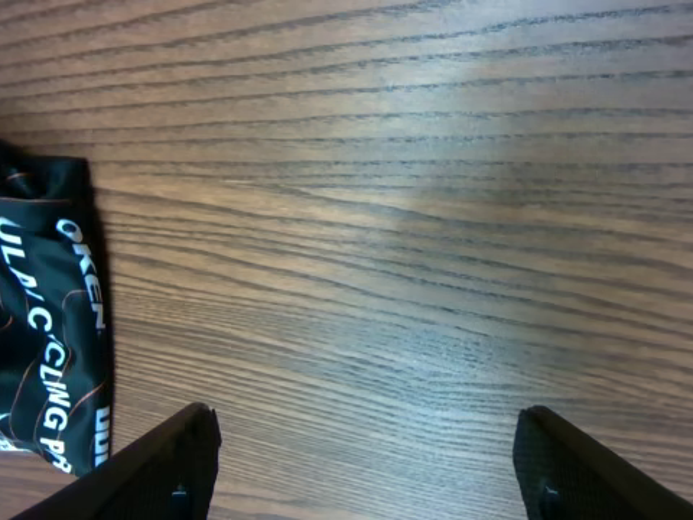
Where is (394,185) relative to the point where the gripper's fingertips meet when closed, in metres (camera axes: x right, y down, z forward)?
(0.014, -0.062, 0.078)

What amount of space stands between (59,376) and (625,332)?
26.2cm

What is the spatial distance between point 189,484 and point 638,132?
0.156 m

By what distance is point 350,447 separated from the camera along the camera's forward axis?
8.71 inches

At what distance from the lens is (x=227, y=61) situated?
178 mm

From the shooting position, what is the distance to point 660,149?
0.467 feet

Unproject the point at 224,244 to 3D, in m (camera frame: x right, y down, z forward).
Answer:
(-0.053, -0.007, 0.205)

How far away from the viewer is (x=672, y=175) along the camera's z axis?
14.4 cm

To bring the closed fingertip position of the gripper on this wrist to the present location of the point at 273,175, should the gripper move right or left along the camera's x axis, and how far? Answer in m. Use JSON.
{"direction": "left", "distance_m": 0.032}

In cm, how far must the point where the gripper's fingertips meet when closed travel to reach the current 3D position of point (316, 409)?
13.1

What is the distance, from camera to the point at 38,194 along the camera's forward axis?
0.208 metres

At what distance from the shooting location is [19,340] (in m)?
0.246

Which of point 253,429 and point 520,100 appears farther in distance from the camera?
point 253,429

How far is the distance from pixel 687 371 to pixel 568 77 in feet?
0.369

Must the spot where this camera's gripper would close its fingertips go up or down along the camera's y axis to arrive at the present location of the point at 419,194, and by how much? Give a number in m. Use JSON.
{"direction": "up", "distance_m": 0.059}

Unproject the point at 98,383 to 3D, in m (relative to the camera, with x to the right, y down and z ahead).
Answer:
(-0.128, 0.064, 0.247)

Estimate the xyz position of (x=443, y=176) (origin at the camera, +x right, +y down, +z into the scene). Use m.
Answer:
(0.035, -0.030, 0.167)

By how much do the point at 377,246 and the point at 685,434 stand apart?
0.136m

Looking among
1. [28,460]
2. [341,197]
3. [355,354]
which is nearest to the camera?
[341,197]

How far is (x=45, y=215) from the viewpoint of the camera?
0.204 metres

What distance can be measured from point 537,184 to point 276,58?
4.08 inches

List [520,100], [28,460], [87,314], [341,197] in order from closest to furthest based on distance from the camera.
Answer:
[520,100] < [341,197] < [87,314] < [28,460]

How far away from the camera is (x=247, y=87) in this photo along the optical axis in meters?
0.179

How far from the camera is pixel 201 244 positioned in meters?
0.209

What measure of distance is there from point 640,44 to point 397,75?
2.94 inches

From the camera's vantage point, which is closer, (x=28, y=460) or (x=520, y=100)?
(x=520, y=100)

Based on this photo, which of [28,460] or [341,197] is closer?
[341,197]
